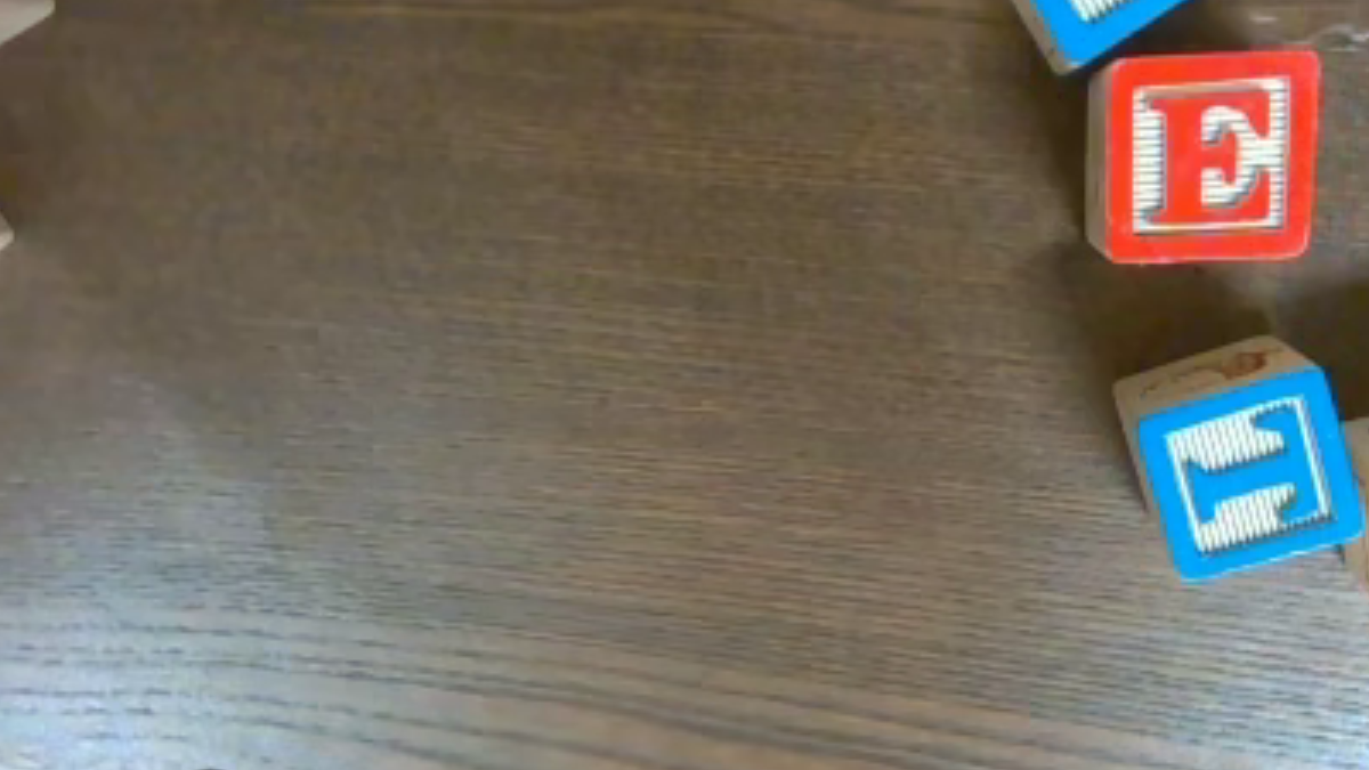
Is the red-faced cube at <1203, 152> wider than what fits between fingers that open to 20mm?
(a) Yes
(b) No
a
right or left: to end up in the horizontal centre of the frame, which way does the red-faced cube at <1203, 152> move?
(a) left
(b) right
a
